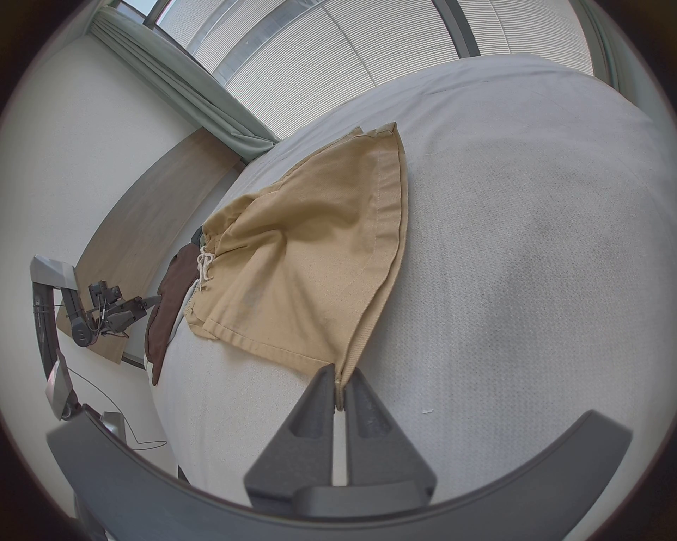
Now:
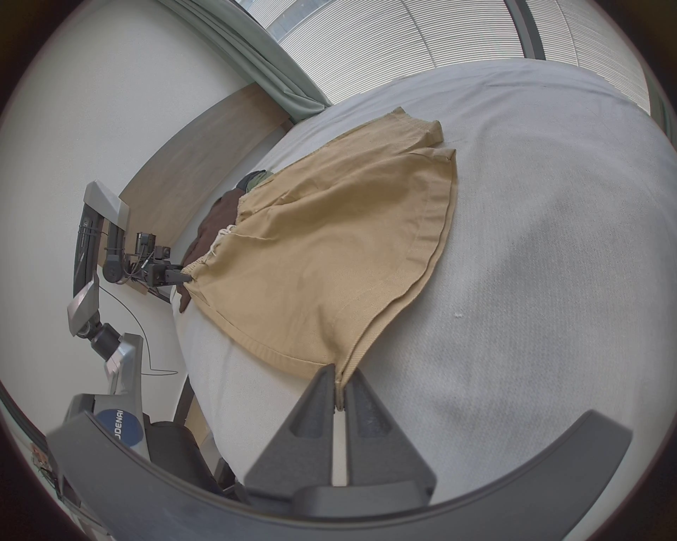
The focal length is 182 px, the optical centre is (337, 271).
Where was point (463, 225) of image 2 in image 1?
[423, 278]
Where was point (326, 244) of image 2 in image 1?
[270, 320]
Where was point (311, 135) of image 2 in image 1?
[260, 175]
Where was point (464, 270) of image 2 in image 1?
[432, 344]
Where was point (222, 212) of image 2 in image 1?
[179, 270]
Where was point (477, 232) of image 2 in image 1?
[443, 286]
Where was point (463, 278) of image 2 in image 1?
[432, 357]
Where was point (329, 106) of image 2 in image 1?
[278, 142]
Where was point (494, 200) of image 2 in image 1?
[457, 235]
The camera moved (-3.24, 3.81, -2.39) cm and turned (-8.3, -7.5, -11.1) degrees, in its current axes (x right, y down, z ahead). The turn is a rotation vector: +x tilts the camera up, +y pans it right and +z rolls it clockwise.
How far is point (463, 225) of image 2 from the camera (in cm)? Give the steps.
Same point in image 1: (423, 278)
Lens distortion: too large to triangulate
Depth by eye ≈ 12.5 cm
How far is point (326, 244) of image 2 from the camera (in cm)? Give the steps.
Same point in image 1: (270, 320)
Lens distortion: small
Corrected for the turn = (270, 320) rotated by (8.3, 7.5, 11.1) degrees = (292, 281)
Disparity in y = 281 − 244 = 37 px
Pixels from centre = 281 − 271 = 10 px
Depth = (focal length × move down − pixels from centre × move ahead) / disparity = (182 × 3.81 − 10 × (-2.39)) / 37 = (693.42 − (-23.9)) / 37 = 717.32 / 37 = 19.4 cm
